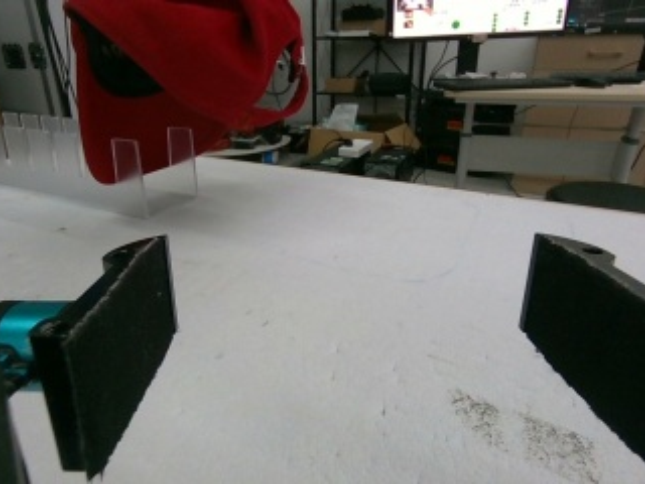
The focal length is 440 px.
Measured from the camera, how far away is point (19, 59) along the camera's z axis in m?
1.797

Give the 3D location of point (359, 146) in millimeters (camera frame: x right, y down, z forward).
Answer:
(155, -405, 1865)

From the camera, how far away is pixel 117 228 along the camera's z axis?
1.137 feet

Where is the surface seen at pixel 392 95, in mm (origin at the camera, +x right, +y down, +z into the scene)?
(459, -973, 2938)

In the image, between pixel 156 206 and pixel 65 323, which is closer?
pixel 65 323

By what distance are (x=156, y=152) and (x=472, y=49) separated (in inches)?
64.91

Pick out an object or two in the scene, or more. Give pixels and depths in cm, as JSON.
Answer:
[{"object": "cap", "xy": [186, 69], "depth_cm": 27.6}, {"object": "rack", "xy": [77, 160], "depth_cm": 37.4}]

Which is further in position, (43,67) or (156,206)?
(43,67)

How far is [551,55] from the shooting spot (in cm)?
216.3

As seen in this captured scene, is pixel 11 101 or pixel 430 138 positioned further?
pixel 430 138

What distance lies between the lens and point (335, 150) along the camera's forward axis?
180.5 centimetres

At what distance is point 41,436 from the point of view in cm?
16.1

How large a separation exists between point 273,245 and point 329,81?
3080mm

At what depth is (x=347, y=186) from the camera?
0.454 meters

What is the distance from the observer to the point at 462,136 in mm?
1808

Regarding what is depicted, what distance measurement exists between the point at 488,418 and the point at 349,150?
170.2cm

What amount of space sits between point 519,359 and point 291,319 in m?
0.111

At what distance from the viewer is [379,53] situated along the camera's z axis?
3086 mm
